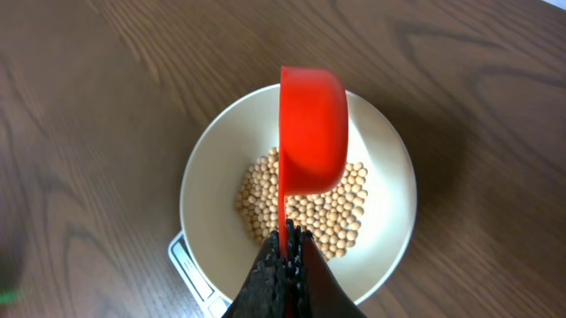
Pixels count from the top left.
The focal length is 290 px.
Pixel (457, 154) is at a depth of 26.9 centimeters.
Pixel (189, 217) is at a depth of 21.9 centimeters.
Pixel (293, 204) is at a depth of 25.2 centimeters.
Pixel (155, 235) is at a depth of 33.5 centimeters.
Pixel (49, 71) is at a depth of 47.5 centimeters.
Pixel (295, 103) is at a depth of 10.3 centimeters.
